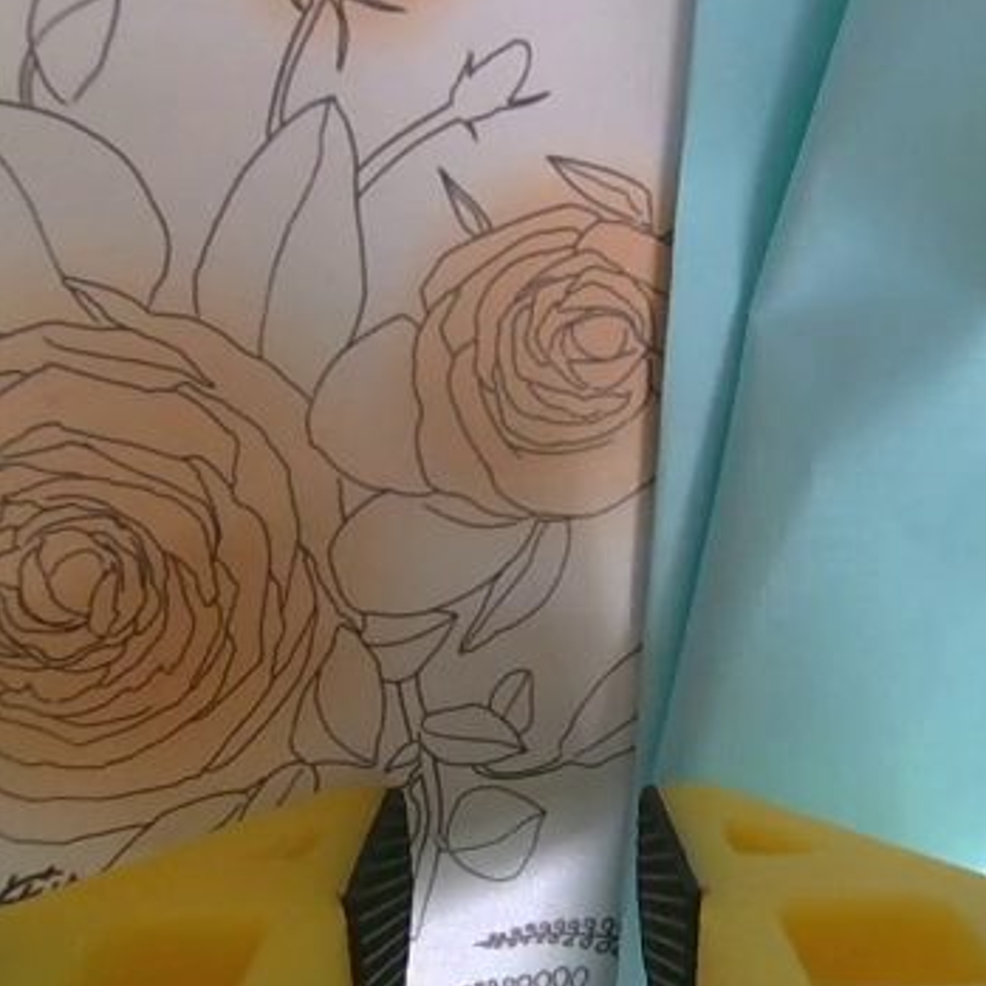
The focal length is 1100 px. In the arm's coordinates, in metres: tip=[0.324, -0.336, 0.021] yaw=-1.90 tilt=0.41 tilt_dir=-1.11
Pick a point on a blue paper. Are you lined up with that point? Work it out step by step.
Blue paper: pixel (961, 574)
Where the gripper would land: (510, 808)
Gap right in the image ≈ 0.041 m
Gap up in the image ≈ 0.019 m
Image right, in the arm's axes = (cos(yaw), sin(yaw)) = (cos(-1.90), sin(-1.90)) = (-0.323, -0.946)
Image up, in the arm's axes = (-sin(yaw), cos(yaw)) = (0.946, -0.323)
Move = gap right × image right + gap up × image up = 0.041 × (-0.323, -0.946) + 0.019 × (0.946, -0.323) = (0.005, -0.045) m
New position = tip + move = (0.324, -0.336) + (0.005, -0.045) = (0.329, -0.381) m
Distance to move = √(0.005² + (-0.045)²) = 0.045 m
Lined up (within 0.02 m)? 0.045 ≥ 0.02, so no
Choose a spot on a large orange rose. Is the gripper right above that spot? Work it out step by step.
Large orange rose: pixel (72, 532)
Where the gripper would land: (510, 808)
Gap right in the image ≈ -0.035 m
Gap up in the image ≈ 0.028 m
Image right, in the arm's axes = (cos(yaw), sin(yaw)) = (cos(-1.90), sin(-1.90)) = (-0.323, -0.946)
Image up, in the arm's axes = (-sin(yaw), cos(yaw)) = (0.946, -0.323)
Move = gap right × image right + gap up × image up = -0.035 × (-0.323, -0.946) + 0.028 × (0.946, -0.323) = (0.038, 0.024) m
New position = tip + move = (0.324, -0.336) + (0.038, 0.024) = (0.362, -0.312) m
Distance to move = √(0.038² + 0.024²) = 0.045 m
Lined up (within 0.02 m)? 0.045 ≥ 0.02, so no
